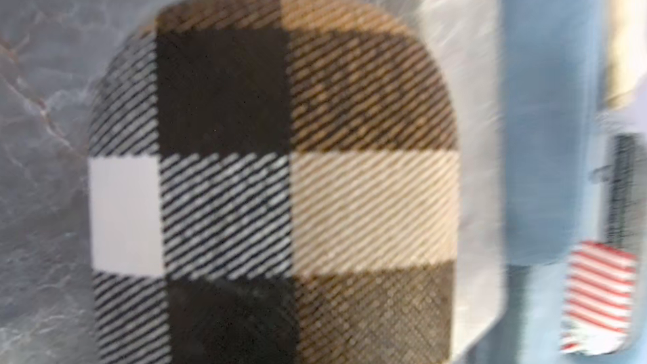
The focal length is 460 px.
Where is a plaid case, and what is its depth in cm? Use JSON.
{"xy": [277, 158], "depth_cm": 6.5}
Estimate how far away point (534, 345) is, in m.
0.275
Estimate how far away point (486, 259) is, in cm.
22.2
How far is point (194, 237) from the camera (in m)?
0.066
